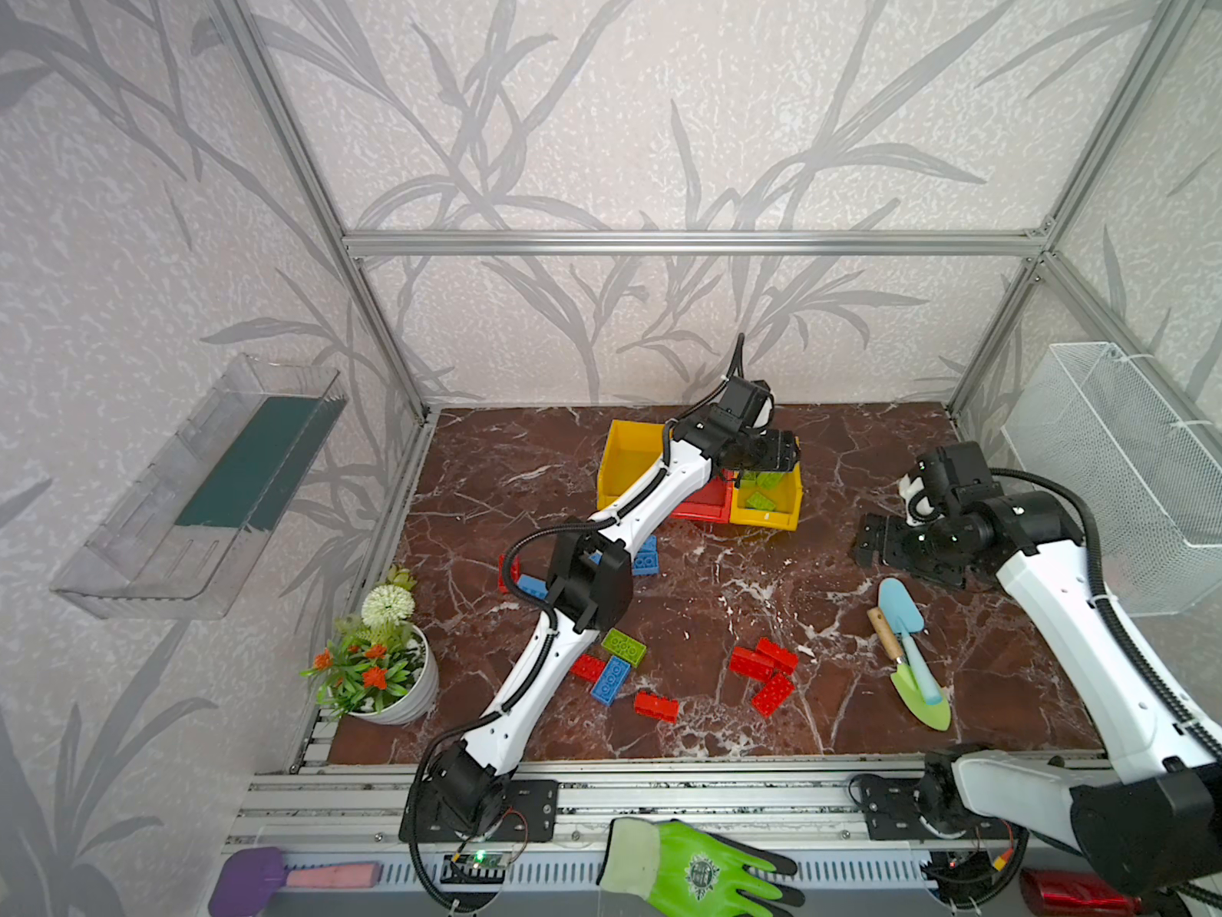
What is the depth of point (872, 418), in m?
1.212
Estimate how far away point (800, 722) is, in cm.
82.7
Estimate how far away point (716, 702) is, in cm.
84.4
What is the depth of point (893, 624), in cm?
92.0
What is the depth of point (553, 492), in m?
1.090
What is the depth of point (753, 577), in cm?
97.7
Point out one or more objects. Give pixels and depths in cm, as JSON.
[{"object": "red lego bottom brick", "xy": [646, 703], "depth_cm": 81.4}, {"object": "green work glove", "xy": [679, 870], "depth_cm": 70.0}, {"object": "blue lego lower brick", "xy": [610, 682], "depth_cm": 84.5}, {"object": "green toy trowel", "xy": [903, 676], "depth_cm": 85.9}]
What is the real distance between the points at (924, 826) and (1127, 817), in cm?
40.0
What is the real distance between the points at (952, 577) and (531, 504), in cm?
72.2
